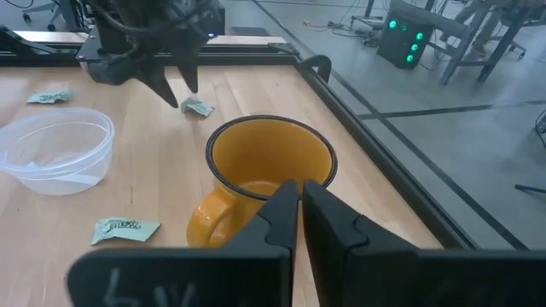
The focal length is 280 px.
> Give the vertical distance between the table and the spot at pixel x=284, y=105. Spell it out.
zero inches
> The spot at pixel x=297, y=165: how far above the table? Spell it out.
two inches
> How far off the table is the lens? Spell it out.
ten inches
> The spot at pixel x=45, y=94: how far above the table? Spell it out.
zero inches
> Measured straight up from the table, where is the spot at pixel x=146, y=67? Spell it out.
four inches
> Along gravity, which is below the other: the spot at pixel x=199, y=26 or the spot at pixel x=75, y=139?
the spot at pixel x=75, y=139
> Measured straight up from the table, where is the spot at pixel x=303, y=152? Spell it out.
three inches
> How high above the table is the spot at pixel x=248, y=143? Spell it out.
three inches
